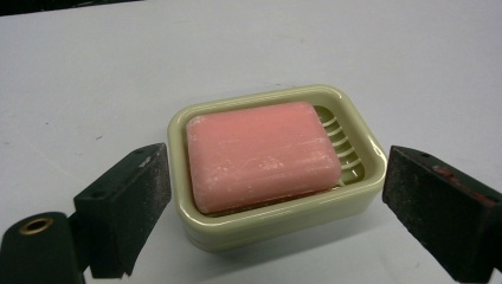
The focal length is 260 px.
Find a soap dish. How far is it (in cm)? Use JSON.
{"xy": [221, 233], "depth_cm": 12.5}
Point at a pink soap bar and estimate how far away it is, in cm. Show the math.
Location: (264, 159)
Edges: (190, 167), (332, 146)
Size in the image = sqrt((332 - 190)^2 + (167 - 146)^2) = 144 px
Actual size ≈ 7.4 cm
Distance from the camera = focal length * actual size / size in the image = 260 * 7.4 / 144 = 13.4 cm
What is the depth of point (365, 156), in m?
0.15
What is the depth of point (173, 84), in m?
0.22
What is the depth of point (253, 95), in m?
0.17
